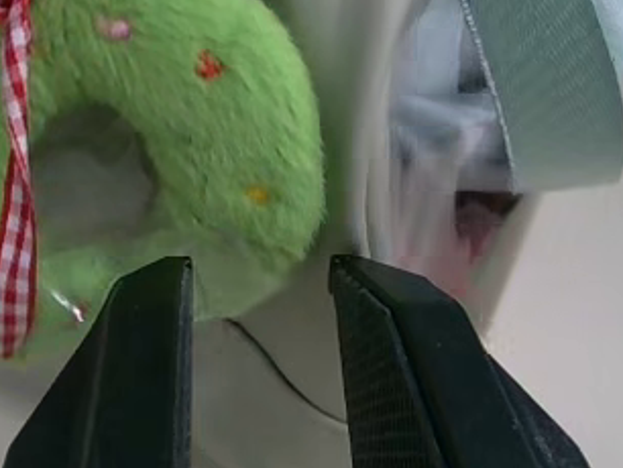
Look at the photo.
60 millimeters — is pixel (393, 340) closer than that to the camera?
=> nope
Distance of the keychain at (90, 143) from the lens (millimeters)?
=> ~104 millimeters
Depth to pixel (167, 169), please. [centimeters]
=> ~9.9 centimeters
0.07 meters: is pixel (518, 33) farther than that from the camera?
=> yep
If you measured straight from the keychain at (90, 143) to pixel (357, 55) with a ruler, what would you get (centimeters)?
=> ~3.6 centimeters
